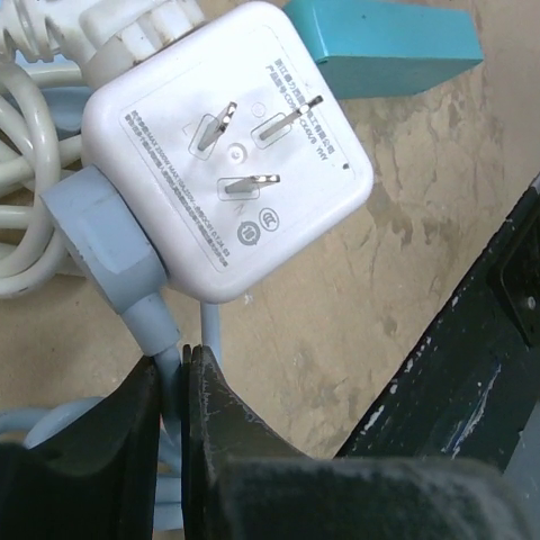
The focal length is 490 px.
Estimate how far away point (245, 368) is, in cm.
22.6
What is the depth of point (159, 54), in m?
0.10
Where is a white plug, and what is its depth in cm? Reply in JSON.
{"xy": [224, 146], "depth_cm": 10.5}
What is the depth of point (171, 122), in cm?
10.2
